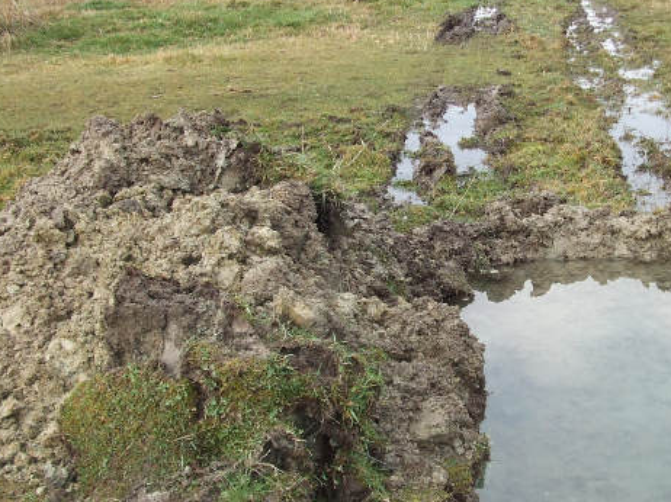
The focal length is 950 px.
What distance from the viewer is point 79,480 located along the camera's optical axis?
514 centimetres

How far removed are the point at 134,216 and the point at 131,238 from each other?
0.21m

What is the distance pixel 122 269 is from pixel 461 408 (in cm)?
227

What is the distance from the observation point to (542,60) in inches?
565

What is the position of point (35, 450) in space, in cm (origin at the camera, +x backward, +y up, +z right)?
(-538, -111, -165)

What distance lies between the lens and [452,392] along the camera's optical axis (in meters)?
5.85

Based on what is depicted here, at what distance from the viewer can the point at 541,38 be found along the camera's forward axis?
51.3ft

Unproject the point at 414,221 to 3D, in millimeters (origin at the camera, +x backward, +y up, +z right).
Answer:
(-8986, 280, 750)

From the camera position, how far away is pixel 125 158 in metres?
7.23

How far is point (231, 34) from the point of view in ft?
57.7

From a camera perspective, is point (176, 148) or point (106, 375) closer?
point (106, 375)

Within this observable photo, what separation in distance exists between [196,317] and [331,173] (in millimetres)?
3130

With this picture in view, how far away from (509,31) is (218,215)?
1134 centimetres

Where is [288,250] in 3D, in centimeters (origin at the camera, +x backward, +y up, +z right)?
(-649, 0, -32)

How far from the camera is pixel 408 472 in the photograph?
17.1 ft

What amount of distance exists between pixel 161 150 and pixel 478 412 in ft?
10.4

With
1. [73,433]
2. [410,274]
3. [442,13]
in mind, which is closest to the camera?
[73,433]

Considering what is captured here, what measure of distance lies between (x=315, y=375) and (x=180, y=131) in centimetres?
336

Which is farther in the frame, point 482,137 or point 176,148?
point 482,137

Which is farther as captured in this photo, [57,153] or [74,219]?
[57,153]

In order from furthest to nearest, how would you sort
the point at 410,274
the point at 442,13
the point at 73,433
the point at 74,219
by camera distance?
the point at 442,13 > the point at 410,274 > the point at 74,219 > the point at 73,433

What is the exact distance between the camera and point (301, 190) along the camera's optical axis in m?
6.92

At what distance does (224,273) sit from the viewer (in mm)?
5854
